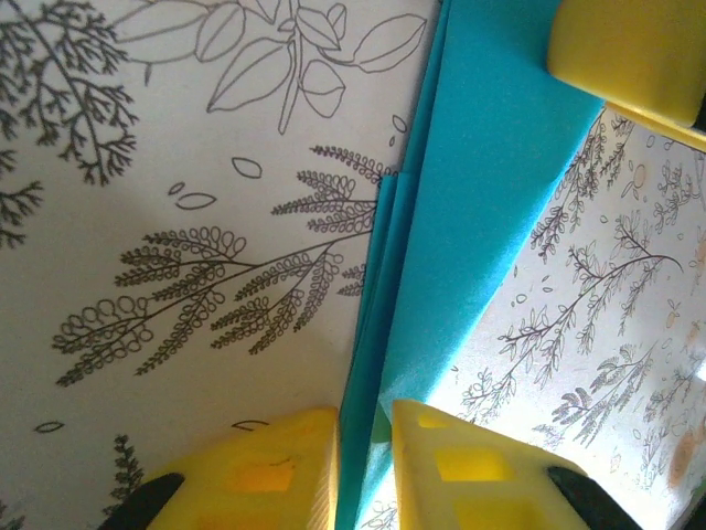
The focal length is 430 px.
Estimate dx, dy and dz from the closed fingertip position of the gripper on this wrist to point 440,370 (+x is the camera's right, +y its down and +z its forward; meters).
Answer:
(0.018, -0.009, 0.010)

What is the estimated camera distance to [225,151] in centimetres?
7.0

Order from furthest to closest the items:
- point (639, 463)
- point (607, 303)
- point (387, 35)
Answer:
point (639, 463) > point (607, 303) > point (387, 35)

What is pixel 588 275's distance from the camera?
0.150 m

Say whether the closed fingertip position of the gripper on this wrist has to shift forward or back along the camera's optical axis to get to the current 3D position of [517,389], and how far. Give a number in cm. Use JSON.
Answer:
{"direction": "forward", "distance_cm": 4.3}

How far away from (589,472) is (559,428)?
0.145 ft

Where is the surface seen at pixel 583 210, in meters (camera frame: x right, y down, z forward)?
(0.074, -0.018, 0.140)

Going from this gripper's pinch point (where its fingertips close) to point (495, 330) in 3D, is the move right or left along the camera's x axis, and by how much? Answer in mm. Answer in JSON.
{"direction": "right", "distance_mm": 38}

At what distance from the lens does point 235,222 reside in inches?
2.88

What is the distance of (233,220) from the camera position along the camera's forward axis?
7.3cm

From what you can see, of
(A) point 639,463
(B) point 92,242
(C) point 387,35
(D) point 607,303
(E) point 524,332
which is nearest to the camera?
(B) point 92,242

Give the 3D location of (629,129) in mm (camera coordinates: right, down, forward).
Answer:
(95, -48, 149)

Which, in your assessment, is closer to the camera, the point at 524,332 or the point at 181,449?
the point at 181,449

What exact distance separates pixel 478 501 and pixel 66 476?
2.42 inches

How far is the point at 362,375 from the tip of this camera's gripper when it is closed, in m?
0.010

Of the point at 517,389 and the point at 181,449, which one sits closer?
the point at 181,449

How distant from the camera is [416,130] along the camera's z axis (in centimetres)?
9.1

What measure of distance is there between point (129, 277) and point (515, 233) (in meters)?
0.081

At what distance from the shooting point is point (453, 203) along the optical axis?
9.5cm

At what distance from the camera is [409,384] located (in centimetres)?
10.1

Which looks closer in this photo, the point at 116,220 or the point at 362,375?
the point at 116,220

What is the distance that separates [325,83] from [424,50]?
2.6cm

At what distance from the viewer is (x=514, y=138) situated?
0.096 metres

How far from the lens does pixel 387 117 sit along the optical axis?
0.088 metres

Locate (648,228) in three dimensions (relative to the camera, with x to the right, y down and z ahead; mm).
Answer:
(118, -15, 173)

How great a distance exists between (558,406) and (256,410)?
0.396 feet
